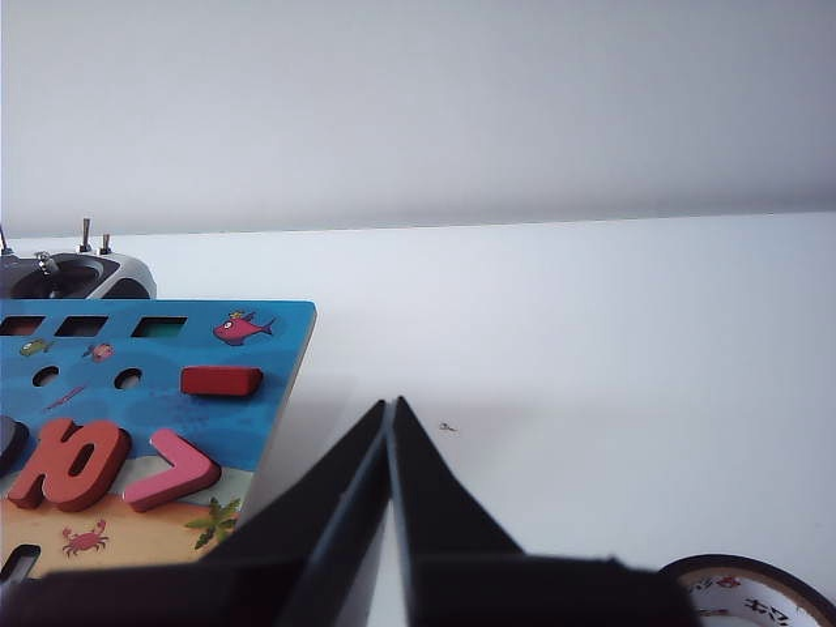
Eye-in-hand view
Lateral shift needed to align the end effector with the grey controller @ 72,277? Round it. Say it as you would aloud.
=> twenty-two centimetres left
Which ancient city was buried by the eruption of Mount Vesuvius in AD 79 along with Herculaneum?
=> Pompeii was buried along with Herculaneum.
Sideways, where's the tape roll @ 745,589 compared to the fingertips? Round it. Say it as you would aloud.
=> eleven centimetres right
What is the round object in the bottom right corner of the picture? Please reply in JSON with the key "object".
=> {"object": "roll of tape"}
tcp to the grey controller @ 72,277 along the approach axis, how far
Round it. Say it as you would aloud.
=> twenty-five centimetres
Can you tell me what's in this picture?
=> A white surface holds a colourful sea-themed puzzle board with raised pieces, part of a controller with switches behind it, and a roll of tape, with dark gripper fingers in the foreground.
